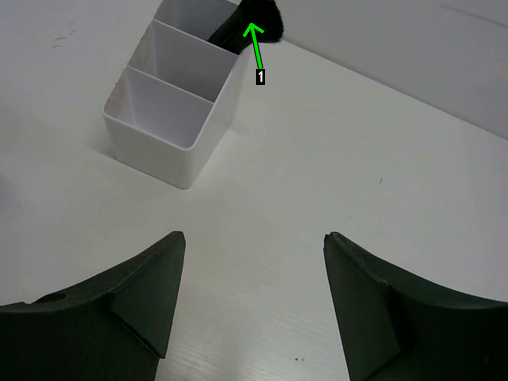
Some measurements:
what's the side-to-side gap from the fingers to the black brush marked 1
left by 0.1 inches
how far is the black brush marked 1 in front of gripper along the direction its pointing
around 8.3 inches
